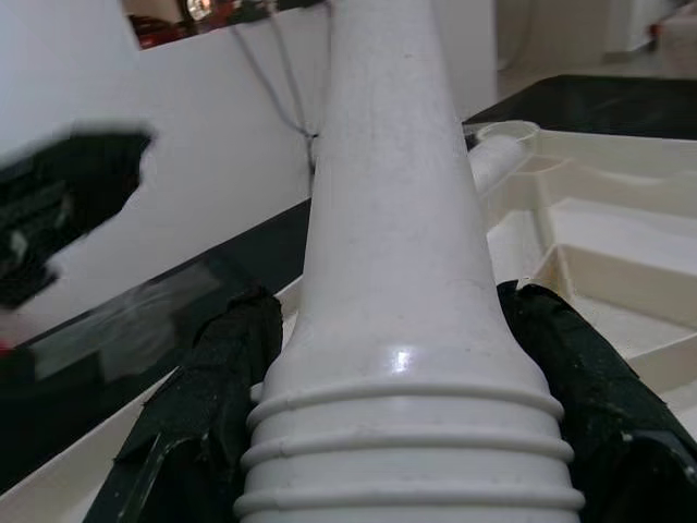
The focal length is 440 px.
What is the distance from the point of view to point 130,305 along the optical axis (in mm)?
356

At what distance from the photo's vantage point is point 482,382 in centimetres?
5.8

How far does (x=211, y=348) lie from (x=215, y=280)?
11.81 inches

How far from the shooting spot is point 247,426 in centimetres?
6.7

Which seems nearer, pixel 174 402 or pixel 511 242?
pixel 174 402

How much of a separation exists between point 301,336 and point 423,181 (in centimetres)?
3.6

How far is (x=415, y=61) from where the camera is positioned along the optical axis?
10.2cm

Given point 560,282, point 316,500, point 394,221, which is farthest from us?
point 560,282

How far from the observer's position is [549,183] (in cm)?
31.5

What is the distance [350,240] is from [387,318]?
17 mm

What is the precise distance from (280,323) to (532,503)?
61 mm

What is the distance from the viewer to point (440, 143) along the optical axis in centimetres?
9.1

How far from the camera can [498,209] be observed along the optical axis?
1.015 feet

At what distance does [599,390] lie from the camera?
63mm

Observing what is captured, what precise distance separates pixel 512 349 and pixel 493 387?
0.011 m

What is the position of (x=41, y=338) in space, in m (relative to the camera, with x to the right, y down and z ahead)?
(-0.241, 0.063, 0.340)

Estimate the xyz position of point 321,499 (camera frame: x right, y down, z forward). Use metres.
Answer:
(-0.003, 0.029, 0.053)

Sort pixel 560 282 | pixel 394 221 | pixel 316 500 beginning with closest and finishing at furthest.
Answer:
pixel 316 500
pixel 394 221
pixel 560 282

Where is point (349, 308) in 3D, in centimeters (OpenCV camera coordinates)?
(0.0, 0.8, 6.9)

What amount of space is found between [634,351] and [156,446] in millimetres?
206

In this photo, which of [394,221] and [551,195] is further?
[551,195]

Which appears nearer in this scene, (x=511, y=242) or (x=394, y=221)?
(x=394, y=221)

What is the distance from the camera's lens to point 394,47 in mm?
103
